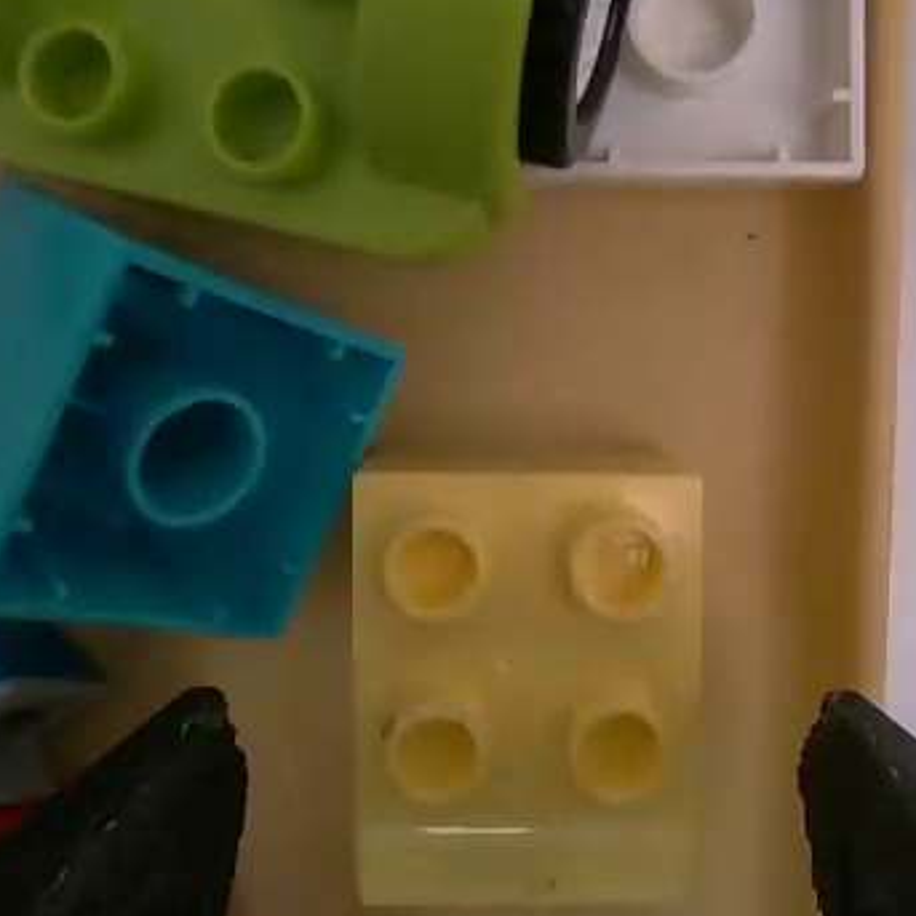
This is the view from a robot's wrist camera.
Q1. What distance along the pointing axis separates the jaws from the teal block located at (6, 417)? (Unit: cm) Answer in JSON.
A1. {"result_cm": 0.6}

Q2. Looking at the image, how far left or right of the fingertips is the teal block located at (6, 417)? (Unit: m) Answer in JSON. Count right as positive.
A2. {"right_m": -0.043}

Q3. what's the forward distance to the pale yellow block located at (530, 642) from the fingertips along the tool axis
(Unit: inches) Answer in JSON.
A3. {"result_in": 0.2}

